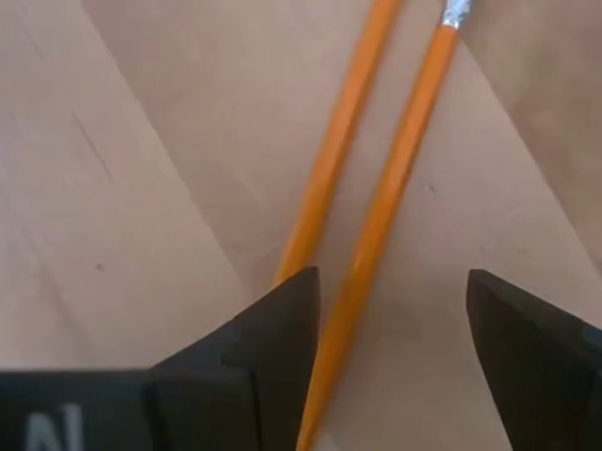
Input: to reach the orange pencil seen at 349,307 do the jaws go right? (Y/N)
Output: N.
